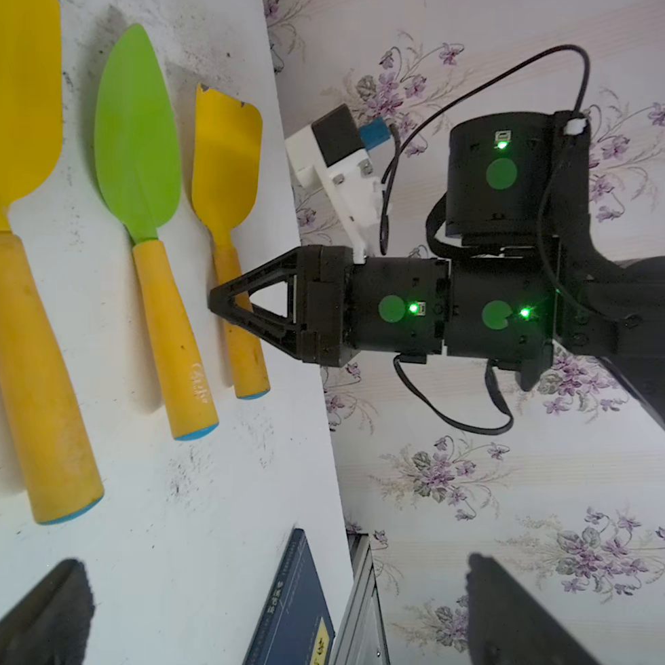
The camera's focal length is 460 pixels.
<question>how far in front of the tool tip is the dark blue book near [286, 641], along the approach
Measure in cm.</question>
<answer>15.6 centimetres or so.</answer>
